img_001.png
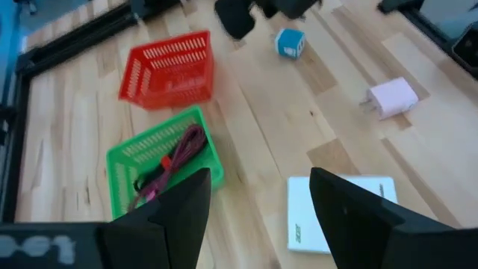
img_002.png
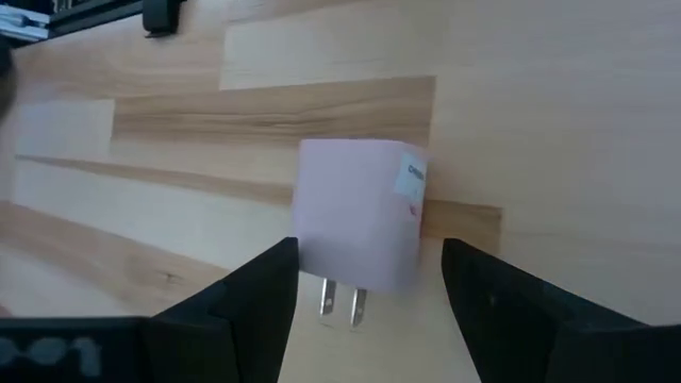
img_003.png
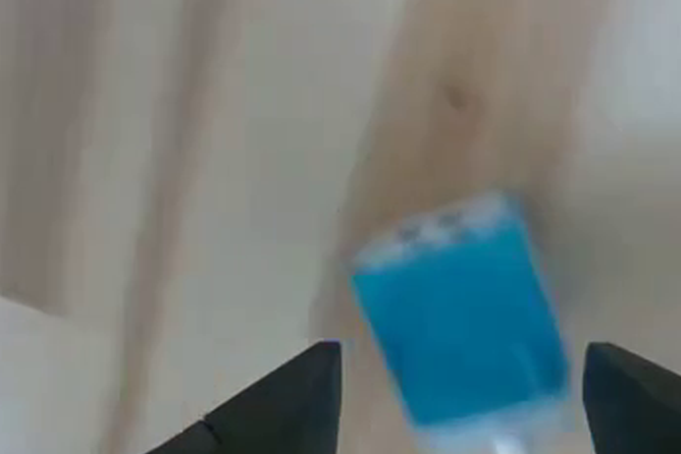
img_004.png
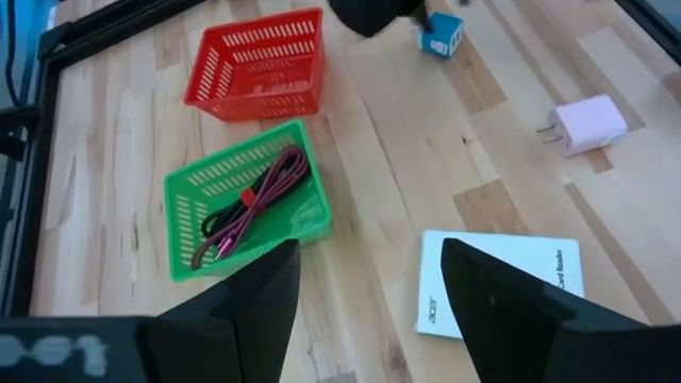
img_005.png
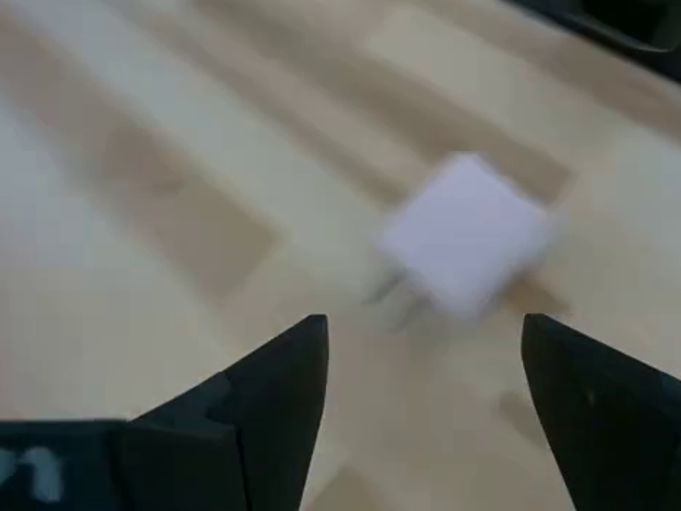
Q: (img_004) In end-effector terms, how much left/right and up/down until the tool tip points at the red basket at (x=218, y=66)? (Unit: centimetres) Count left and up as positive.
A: (16.8, 6.0)
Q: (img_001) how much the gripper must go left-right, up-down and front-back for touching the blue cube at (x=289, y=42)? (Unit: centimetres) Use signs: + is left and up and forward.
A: (-6.4, 6.6, 30.5)
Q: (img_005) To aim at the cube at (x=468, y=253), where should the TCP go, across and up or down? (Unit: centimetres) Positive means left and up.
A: (-1.5, 0.7)
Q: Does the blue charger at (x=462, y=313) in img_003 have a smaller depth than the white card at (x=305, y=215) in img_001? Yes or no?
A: Yes
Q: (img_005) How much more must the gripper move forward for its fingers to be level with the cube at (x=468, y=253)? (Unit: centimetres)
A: 3.9
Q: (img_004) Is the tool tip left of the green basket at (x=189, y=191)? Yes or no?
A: No
